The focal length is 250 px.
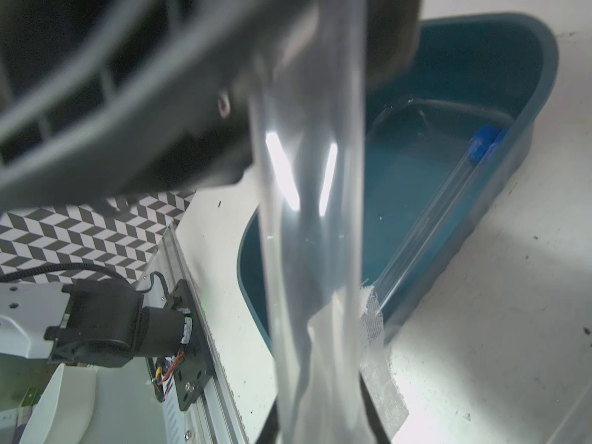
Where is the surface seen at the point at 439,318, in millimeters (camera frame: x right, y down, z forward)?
(100, 62, 167)

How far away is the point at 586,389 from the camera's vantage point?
0.114m

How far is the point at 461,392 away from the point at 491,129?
0.170 meters

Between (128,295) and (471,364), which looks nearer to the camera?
(471,364)

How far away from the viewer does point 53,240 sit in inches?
18.86

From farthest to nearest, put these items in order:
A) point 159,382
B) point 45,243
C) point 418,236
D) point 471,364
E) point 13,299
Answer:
1. point 45,243
2. point 159,382
3. point 13,299
4. point 418,236
5. point 471,364

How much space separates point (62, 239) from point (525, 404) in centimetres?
67.2

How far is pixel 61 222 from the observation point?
475mm

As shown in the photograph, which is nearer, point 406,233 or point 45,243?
point 406,233

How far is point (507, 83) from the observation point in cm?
16.5

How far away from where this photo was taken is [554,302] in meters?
0.132

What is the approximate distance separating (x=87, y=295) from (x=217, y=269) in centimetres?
15.8

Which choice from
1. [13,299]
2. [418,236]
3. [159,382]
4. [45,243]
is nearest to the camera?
[418,236]

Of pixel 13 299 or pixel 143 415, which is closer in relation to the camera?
pixel 13 299

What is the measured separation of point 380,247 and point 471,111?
0.414 ft

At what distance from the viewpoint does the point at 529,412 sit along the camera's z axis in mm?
123

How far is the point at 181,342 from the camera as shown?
355mm

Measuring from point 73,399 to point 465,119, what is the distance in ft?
2.517

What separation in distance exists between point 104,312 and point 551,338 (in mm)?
393

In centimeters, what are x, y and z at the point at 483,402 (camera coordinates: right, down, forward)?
(10.9, 9.8, 13.7)

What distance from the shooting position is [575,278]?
0.130 metres

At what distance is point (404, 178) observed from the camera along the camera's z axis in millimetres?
221

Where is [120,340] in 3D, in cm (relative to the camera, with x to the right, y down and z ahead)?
(-20.0, 12.7, 28.6)
